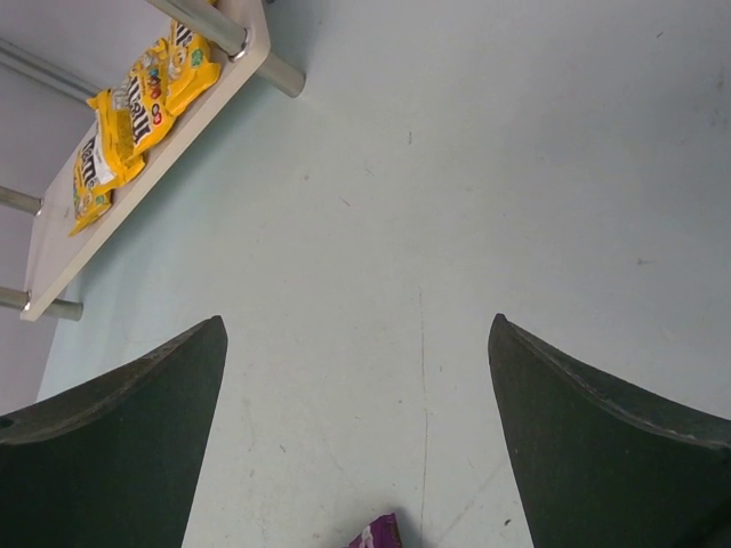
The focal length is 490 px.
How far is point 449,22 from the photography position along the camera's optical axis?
1.138ft

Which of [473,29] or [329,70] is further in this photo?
[329,70]

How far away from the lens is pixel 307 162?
1.354ft

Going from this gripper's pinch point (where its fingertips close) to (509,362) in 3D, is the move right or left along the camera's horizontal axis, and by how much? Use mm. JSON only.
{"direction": "right", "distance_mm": 41}

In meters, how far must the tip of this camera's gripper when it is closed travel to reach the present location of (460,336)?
0.141

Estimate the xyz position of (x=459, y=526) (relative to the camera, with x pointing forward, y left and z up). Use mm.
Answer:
(249, -48, -129)

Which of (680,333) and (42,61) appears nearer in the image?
(680,333)

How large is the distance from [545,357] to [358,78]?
34.3 centimetres

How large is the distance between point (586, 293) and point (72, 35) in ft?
2.705

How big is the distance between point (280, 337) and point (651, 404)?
317mm

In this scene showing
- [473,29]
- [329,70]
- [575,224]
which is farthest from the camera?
[329,70]

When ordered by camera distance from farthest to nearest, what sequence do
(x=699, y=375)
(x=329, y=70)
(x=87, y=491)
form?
(x=329, y=70) > (x=699, y=375) > (x=87, y=491)

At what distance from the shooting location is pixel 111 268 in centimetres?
64.0

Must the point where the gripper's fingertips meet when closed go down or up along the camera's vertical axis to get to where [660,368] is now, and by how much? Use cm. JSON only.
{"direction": "down", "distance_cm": 2.3}

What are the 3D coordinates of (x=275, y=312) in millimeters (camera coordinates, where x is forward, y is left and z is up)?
(391, 71, -30)

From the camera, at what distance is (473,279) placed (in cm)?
28.1

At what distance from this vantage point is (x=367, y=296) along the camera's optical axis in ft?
1.086

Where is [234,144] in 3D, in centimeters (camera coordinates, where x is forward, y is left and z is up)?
(50.4, 13.4, 13.3)

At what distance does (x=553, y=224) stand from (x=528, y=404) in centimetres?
16.5

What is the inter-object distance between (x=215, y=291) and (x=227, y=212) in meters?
0.079

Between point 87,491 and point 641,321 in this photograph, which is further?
point 641,321

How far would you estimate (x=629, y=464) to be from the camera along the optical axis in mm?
73

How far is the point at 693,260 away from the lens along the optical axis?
0.212 meters

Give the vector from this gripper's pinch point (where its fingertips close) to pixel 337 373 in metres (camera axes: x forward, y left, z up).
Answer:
(0.181, 0.016, -0.050)

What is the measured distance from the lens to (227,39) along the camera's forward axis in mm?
391

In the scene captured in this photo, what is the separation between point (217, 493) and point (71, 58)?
731 millimetres

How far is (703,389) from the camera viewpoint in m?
0.198
